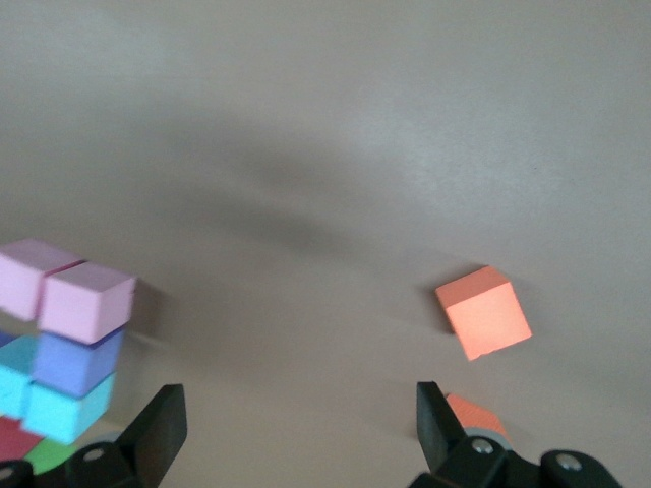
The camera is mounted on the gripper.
the orange cube @ (480, 302) grip opening (inches): 2.5
the orange cube @ (480, 302) camera range (inches): 14.4
distance the orange cube @ (480, 302) to the pale pink block @ (89, 297) (inches): 15.2
